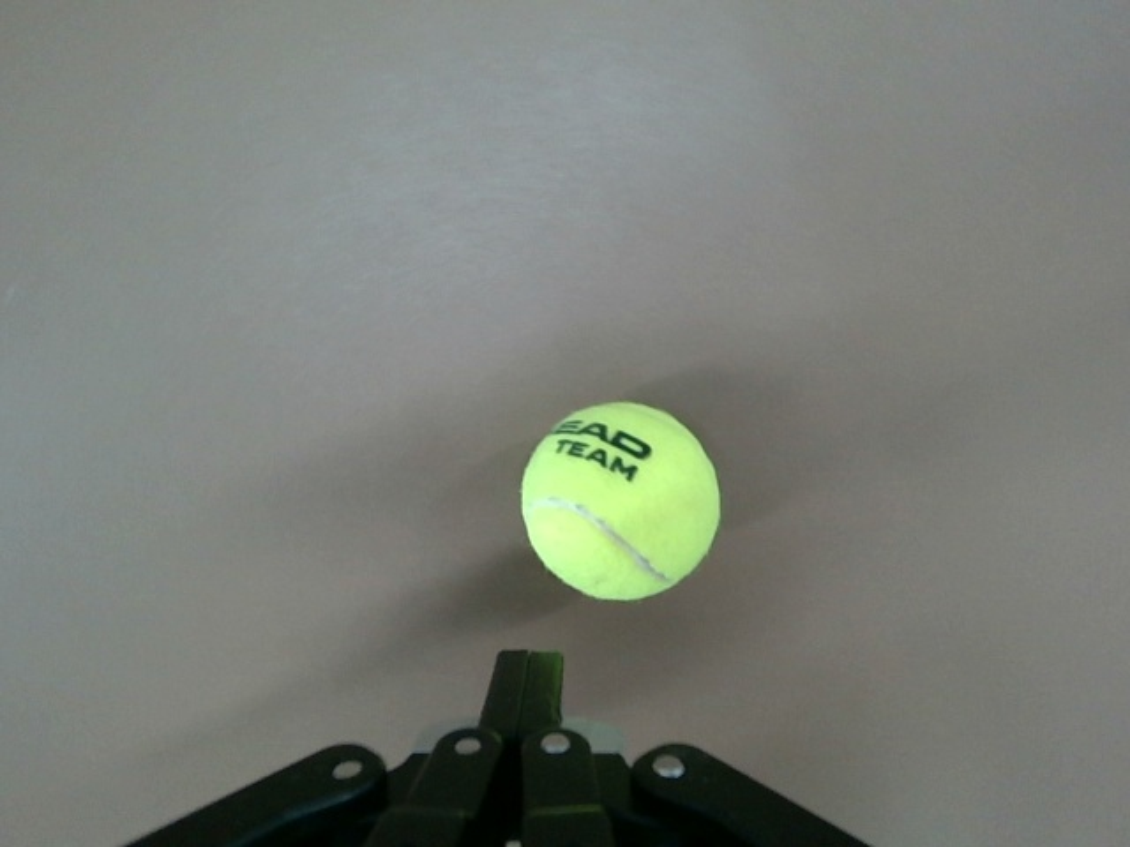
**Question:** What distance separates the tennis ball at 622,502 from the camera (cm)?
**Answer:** 20.4 centimeters or so.

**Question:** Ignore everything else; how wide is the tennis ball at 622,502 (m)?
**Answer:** About 0.065 meters.

